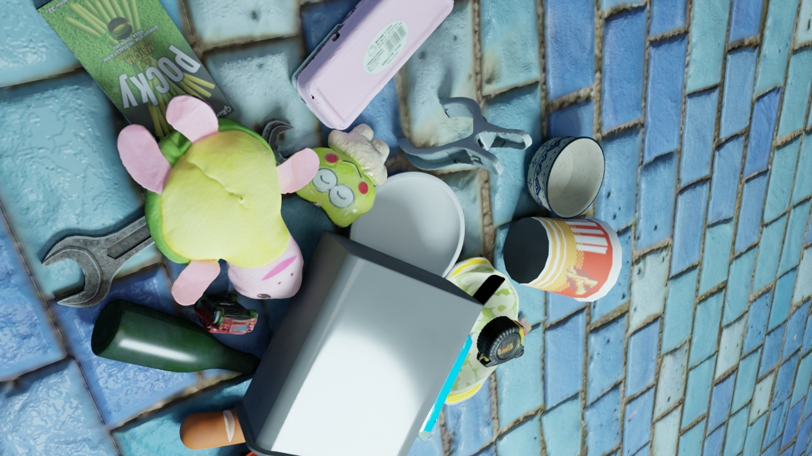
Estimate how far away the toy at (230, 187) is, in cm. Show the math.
Edges: (187, 95), (187, 306)
Physical size across the view ≈ 19.6 cm
Size in the image = 306 - 95 = 211 px
Focal length ≈ 580 px
Depth = focal length · physical size / size in the image = 580 · 19.6 / 211 = 53.9 cm
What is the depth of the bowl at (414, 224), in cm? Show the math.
Edges: (354, 221), (455, 262)
Physical size across the view ≈ 13.1 cm
Size in the image = √((455 - 354)² + (262 - 221)²) = 109 px
Depth = focal length · physical size / size in the image = 580 · 13.1 / 109 = 69.7 cm
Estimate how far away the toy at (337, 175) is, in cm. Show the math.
Edges: (370, 126), (310, 202)
Physical size across the view ≈ 10.4 cm
Size in the image = √((370 - 310)² + (202 - 126)²) = 97 px
Depth = focal length · physical size / size in the image = 580 · 10.4 / 97 = 62.2 cm
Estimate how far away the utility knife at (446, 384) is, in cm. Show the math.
Edges: (471, 338), (421, 438)
Physical size across the view ≈ 14.7 cm
Size in the image = √((471 - 421)² + (438 - 338)²) = 112 px
Depth = focal length · physical size / size in the image = 580 · 14.7 / 112 = 76.1 cm
